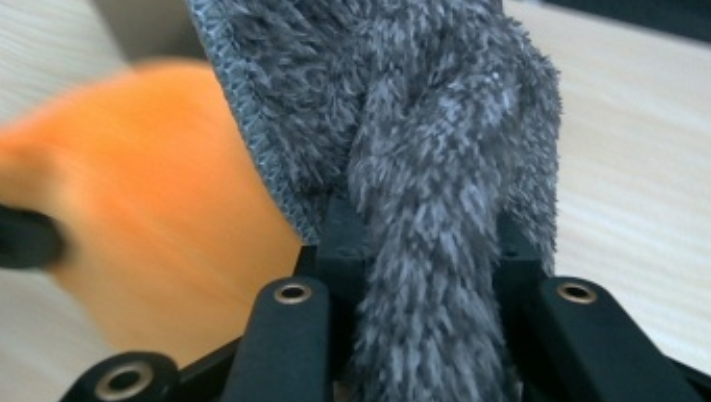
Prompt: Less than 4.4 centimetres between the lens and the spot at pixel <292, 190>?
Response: nope

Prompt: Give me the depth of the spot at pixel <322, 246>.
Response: 8.0 centimetres

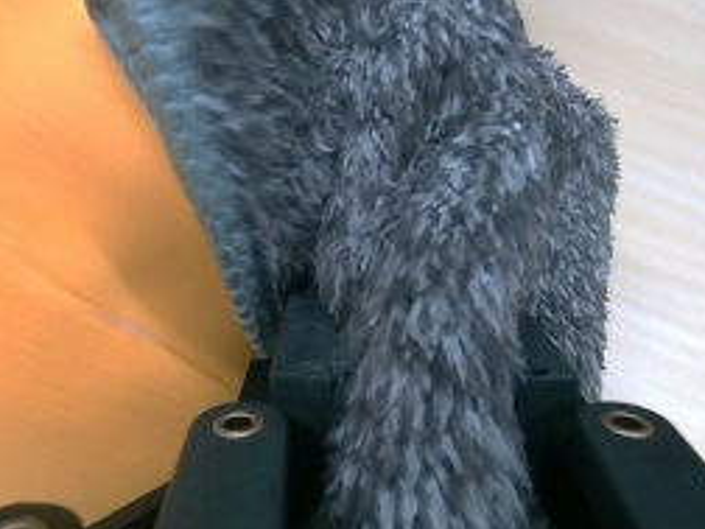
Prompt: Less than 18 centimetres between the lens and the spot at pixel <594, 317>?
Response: yep

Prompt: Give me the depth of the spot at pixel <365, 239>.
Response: 8.9 centimetres

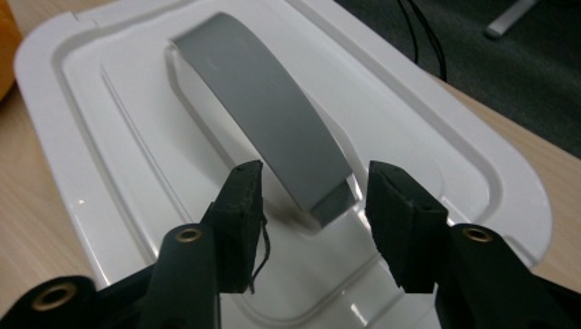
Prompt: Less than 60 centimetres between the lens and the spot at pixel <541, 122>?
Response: nope

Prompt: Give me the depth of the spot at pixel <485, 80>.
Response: 121.4 centimetres

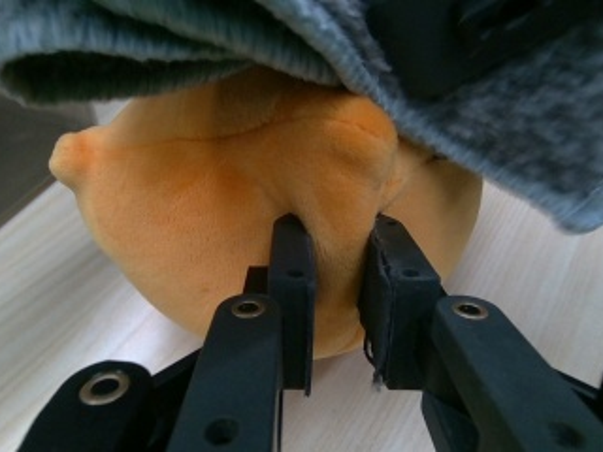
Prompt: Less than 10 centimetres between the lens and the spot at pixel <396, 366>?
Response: yep

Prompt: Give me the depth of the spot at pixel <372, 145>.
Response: 8.0 centimetres

